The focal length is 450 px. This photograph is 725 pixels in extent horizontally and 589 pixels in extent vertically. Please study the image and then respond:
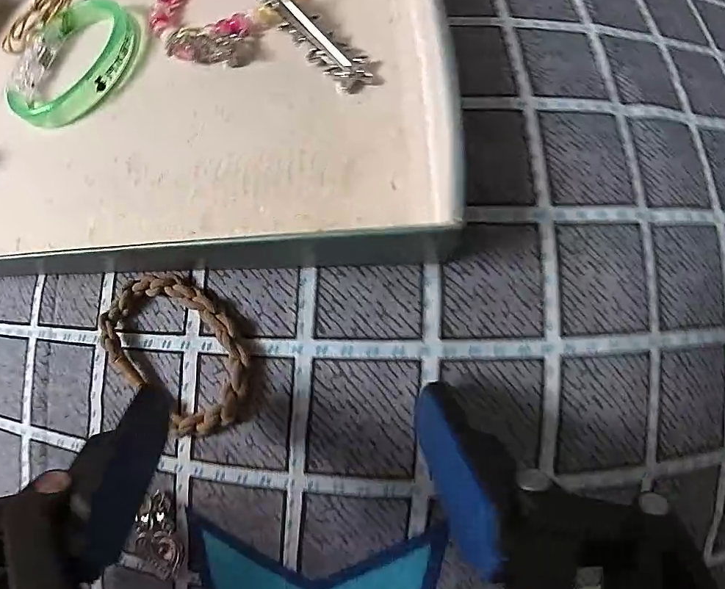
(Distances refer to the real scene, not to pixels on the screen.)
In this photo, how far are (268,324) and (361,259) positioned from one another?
0.037m

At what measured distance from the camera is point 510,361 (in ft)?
0.442

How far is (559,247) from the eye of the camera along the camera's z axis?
140 mm

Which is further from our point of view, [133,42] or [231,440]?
[133,42]

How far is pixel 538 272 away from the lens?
139 mm

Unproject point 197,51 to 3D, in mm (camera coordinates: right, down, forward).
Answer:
(-65, -100, 157)

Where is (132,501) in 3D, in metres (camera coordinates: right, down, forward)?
(-0.046, 0.044, 0.078)

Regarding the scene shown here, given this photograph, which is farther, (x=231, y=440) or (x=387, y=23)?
(x=387, y=23)

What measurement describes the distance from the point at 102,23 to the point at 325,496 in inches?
9.65

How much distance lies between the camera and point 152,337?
147mm

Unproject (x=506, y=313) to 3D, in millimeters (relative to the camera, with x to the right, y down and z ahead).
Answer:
(45, 6, 137)

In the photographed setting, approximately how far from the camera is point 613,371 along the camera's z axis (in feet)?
0.426

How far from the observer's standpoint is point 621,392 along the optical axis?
12.8cm

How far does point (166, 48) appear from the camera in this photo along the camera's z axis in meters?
0.155

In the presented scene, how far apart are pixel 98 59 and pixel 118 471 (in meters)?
0.172

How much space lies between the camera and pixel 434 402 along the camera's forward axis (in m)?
0.106

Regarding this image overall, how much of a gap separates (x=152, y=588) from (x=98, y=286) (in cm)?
12.0

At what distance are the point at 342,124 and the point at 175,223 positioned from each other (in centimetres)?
7.0

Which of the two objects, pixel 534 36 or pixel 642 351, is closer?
pixel 642 351

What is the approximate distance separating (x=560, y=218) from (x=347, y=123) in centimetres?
8.1

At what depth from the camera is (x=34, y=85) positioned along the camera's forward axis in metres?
0.171
